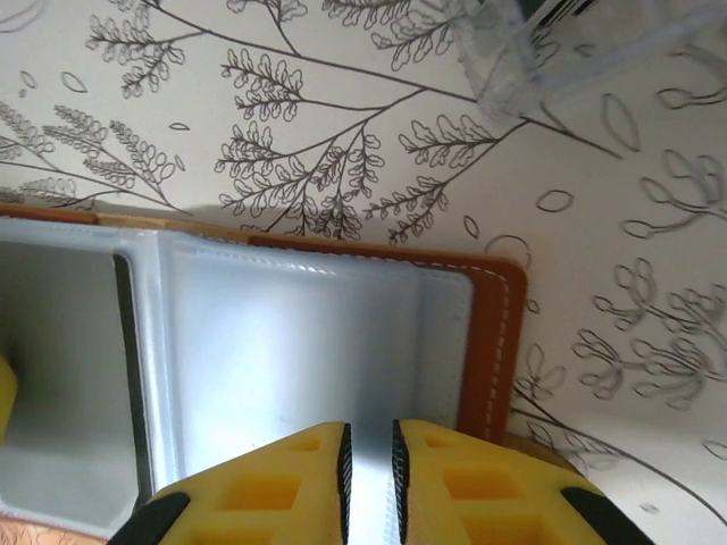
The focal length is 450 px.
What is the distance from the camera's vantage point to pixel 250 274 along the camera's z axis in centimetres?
9.4

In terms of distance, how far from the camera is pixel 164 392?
0.111 metres

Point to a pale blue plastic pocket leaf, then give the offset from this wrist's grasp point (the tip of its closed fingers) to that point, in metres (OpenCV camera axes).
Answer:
(307, 341), offset (-0.014, -0.021, 0.003)

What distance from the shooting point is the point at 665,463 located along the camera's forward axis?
93 mm

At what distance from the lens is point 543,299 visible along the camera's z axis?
0.090 metres

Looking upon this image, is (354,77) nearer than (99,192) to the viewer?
Yes

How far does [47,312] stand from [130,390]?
0.030 metres

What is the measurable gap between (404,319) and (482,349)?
1.8 centimetres

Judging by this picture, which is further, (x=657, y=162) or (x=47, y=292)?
(x=47, y=292)

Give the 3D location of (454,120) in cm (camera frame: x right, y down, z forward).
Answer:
(1.7, -2.9, 8.6)

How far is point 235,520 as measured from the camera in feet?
0.191

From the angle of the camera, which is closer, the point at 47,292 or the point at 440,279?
the point at 440,279

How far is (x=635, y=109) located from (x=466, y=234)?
0.121 ft

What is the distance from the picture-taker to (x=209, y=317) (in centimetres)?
10.0

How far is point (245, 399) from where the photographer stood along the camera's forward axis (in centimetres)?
10.4

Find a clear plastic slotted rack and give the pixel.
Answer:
(568,51)

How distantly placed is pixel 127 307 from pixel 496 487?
9.1 centimetres

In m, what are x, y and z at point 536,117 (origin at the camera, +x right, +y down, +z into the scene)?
(0.032, -0.029, 0.082)

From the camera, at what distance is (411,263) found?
89 millimetres
